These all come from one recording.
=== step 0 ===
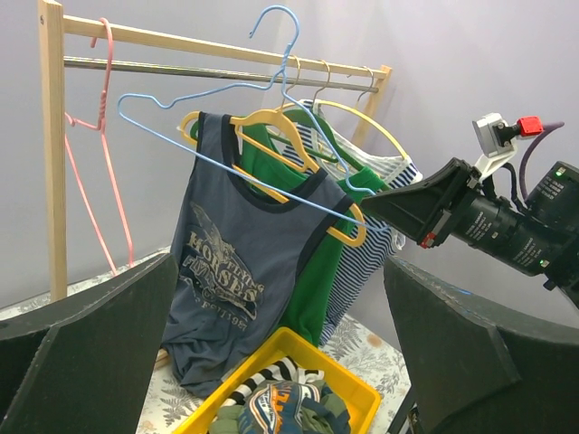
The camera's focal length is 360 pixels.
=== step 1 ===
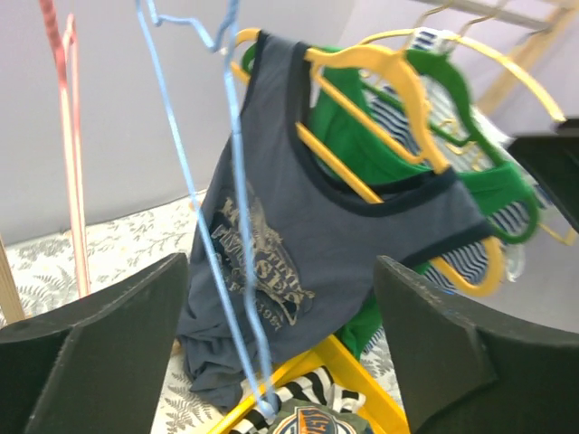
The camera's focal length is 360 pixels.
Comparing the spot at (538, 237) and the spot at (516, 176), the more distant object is the spot at (538, 237).
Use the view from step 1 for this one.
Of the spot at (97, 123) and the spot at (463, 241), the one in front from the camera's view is the spot at (463, 241).
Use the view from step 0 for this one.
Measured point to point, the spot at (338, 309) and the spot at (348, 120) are 0.448 metres apart.
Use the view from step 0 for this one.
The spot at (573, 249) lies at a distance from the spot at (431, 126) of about 0.431 metres.
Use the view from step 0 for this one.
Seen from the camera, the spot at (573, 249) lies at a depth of 0.359 metres.
